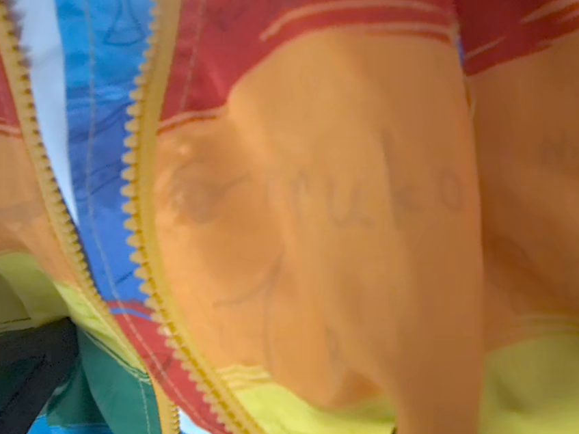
Comparing the point at (27, 96) with the point at (145, 18), the object at greater depth is the point at (27, 96).
Of the point at (42, 353) and the zipper at (141, 147), the one farther from the camera is the point at (42, 353).
Along the camera's viewing axis, the point at (61, 9) is 10.8 cm out.
